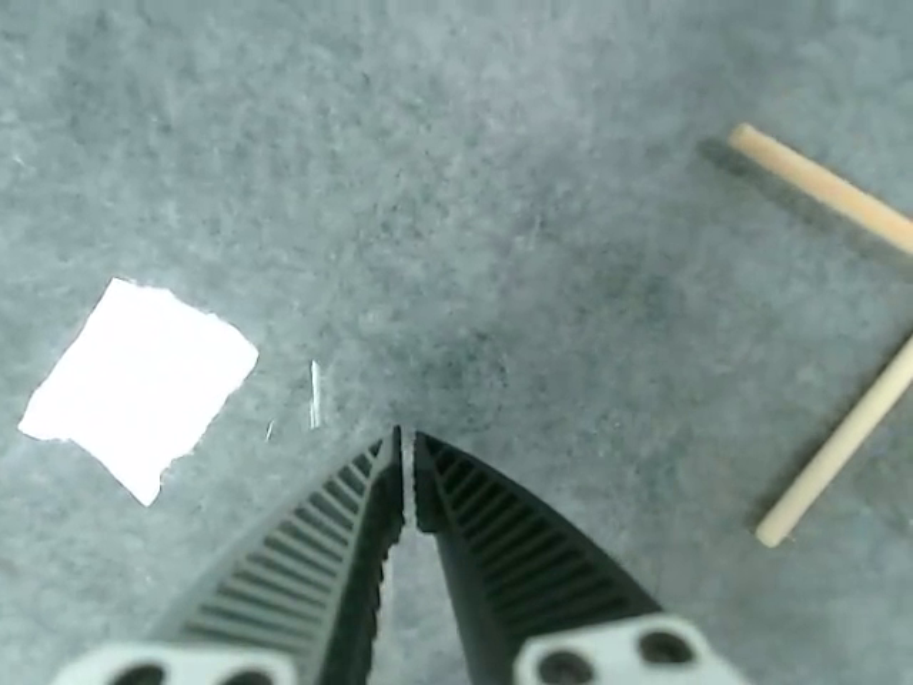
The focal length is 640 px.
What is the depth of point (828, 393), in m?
0.153
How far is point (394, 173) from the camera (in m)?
0.133
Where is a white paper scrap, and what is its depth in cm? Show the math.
Location: (137, 383)
Endpoints: (92, 454), (193, 308)
Apparent size = √((193 - 92)² + (454 - 308)²) = 178 px
Real size ≈ 3.9 cm
Distance = focal length · real size / apparent size = 640 · 3.9 / 178 = 14.0 cm
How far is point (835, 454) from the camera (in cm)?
15.6
